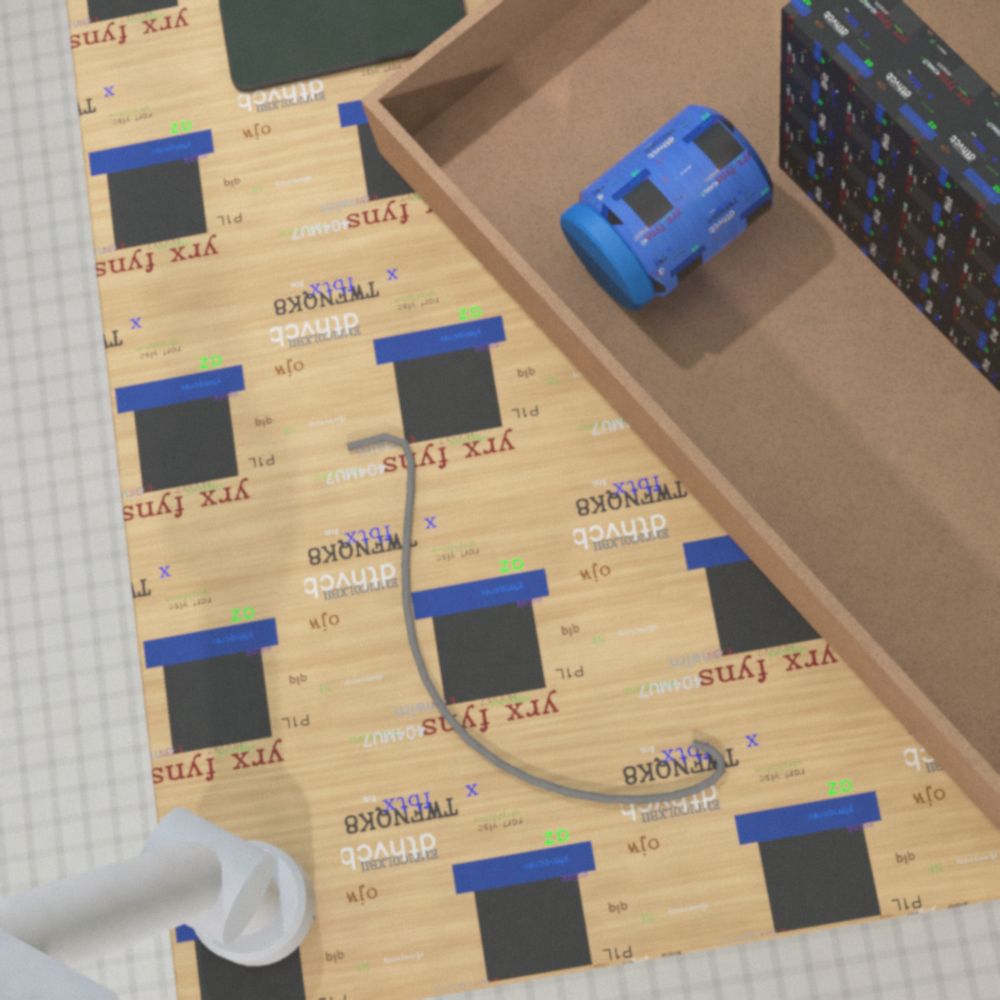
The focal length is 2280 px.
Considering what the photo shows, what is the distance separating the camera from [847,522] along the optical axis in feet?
4.503

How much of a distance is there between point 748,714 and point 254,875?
1.060 feet

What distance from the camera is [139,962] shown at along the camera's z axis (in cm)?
229.0

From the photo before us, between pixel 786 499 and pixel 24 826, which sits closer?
pixel 786 499

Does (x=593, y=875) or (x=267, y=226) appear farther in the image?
(x=267, y=226)

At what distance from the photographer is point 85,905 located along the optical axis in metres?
1.027

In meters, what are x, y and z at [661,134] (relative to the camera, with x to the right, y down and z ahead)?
(0.098, -0.222, 1.383)

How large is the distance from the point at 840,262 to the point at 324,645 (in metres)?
0.399

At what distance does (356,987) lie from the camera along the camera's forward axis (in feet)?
4.354

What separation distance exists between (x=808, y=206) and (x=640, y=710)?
0.339 metres

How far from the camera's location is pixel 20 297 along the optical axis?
8.264 feet

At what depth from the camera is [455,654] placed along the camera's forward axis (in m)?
1.379

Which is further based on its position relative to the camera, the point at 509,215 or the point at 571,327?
the point at 509,215

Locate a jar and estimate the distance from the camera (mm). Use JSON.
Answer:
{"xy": [668, 206], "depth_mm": 1359}

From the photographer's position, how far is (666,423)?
132.7 centimetres

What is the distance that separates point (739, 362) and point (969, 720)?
0.856 feet

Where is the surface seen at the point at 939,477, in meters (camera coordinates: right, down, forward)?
(0.265, -0.014, 1.374)

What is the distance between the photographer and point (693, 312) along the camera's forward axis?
1423mm
